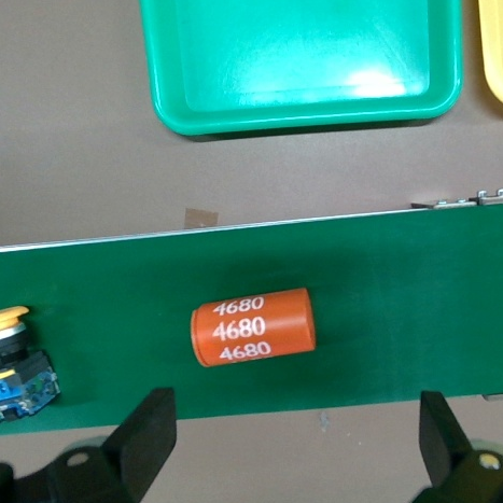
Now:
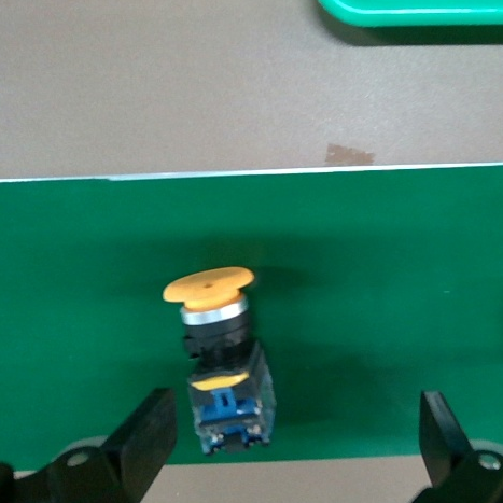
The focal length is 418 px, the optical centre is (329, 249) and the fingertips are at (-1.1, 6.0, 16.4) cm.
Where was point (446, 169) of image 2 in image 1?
[224, 231]
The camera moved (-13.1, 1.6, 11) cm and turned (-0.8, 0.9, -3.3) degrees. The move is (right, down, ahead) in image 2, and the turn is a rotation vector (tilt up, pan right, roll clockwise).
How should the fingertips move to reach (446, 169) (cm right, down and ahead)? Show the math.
Same point in image 1: (224, 231)
Lens distortion: small
With the camera's turn undone = (224, 231) rotated by (0.8, -0.9, 3.3) degrees = (218, 219)
Parallax in x = 218 - 446 = -228 px
Pixels from centre = 218 - 329 = -111 px
Depth = (focal length * move right - pixels from centre * move ahead) / parallax = (418 * (-13.1) - (-111) * 11) / (-228) = (-5475.8 - (-1221)) / (-228) = -4254.8 / (-228) = 18.7 cm
Right of the camera = (x - centre x) * depth / focal length = (446 - 329) * 18.7 / 418 = 5.2 cm
Down from the camera = (y - centre y) * depth / focal length = (169 - 249) * 18.7 / 418 = -3.6 cm
From the fingertips = (right, down, depth) - fingertips = (5.2, -3.6, 18.7) - (-1.1, 6.0, 16.4) = (6.3, -9.6, 2.3) cm
Between the fingers? no
